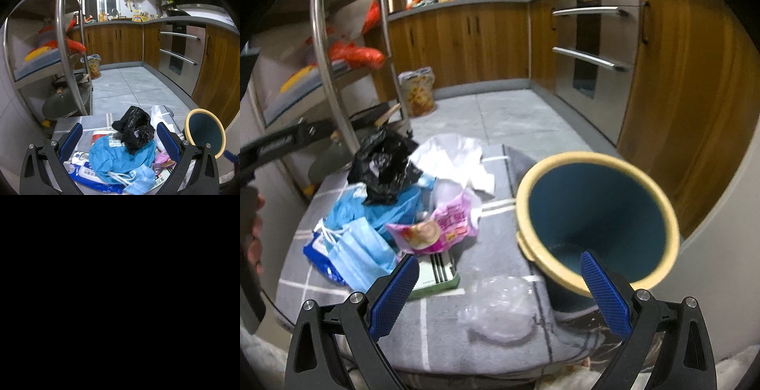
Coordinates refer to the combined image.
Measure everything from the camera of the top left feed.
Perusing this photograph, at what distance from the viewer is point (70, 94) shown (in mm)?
511

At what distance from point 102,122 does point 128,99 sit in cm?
50.8

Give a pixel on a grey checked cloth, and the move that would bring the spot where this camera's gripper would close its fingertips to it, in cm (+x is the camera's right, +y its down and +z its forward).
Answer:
(90, 121), offset (-11.6, 5.9, 22.2)

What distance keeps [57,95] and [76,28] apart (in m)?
1.07

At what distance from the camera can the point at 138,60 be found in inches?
56.97

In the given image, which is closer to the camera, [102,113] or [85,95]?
[85,95]

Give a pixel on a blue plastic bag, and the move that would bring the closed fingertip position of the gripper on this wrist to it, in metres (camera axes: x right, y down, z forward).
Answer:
(120, 159), offset (0.003, 0.120, 0.068)

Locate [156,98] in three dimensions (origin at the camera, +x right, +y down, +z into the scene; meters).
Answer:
(0.347, -0.001, 0.816)

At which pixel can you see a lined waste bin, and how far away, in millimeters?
(93, 67), 1096 millimeters

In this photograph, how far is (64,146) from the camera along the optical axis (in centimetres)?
6.1

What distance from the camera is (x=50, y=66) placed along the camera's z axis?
0.25m

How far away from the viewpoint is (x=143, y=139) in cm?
20.6

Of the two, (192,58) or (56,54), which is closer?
(56,54)

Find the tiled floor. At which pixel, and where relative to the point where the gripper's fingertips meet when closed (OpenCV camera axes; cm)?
(127, 88), offset (9.2, -13.7, 83.5)

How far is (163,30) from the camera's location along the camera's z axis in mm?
726

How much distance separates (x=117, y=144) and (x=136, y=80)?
97.6 cm

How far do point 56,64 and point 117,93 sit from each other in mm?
682

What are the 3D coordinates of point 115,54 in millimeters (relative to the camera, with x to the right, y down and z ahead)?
(-50, -675, 1313)

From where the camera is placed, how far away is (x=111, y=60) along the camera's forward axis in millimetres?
1363

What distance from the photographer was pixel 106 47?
47.68 inches

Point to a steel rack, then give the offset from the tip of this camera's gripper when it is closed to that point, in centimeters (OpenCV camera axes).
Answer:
[66,63], offset (-18.2, -15.7, 13.5)

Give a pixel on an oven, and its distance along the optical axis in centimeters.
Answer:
(180, 51), 61.8 centimeters

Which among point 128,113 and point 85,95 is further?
point 85,95
